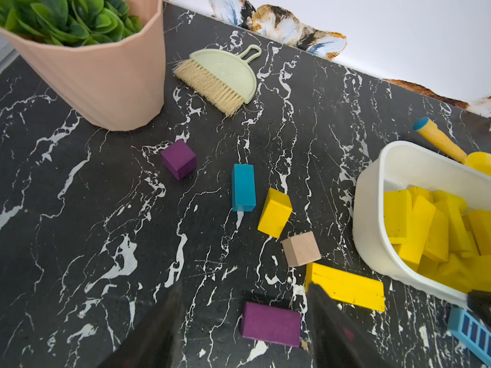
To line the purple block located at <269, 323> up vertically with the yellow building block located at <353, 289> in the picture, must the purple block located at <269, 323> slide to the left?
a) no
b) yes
a) no
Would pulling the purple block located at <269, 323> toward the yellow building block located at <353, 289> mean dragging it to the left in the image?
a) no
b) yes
a) no
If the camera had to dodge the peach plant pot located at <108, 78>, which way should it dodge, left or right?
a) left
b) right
b) right
